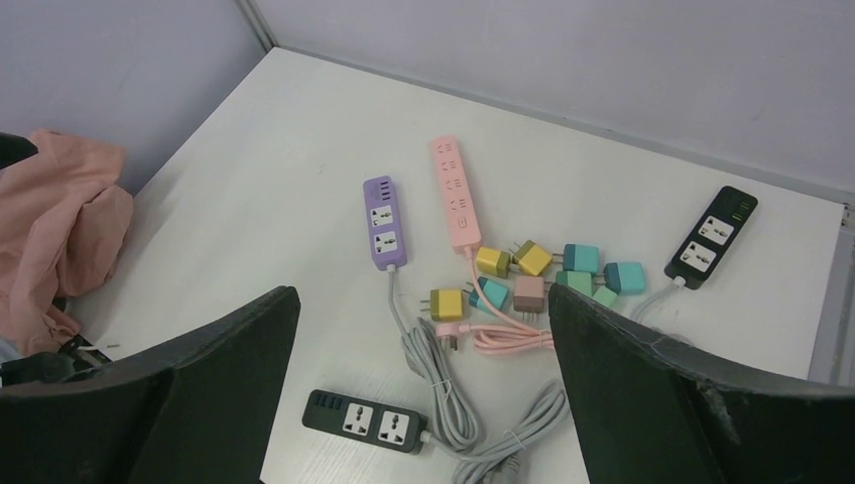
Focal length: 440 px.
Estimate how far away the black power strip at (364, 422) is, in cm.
51.7
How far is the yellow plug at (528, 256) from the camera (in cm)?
61.3
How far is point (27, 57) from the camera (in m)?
0.672
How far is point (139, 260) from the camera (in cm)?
77.9
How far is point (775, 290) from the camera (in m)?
0.564
